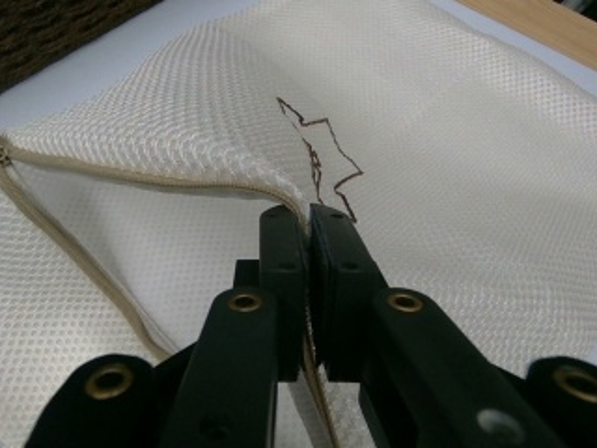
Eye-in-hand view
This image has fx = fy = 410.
Question: Which one is more distant from the lens: the spot at pixel (234, 189) or the spot at pixel (6, 275)?
Answer: the spot at pixel (6, 275)

Question: which is deeper the spot at pixel (353, 66) or the spot at pixel (327, 202)
Answer: the spot at pixel (353, 66)

Question: Is the spot at pixel (288, 335) or the spot at pixel (407, 40) the nearer one?
Answer: the spot at pixel (288, 335)

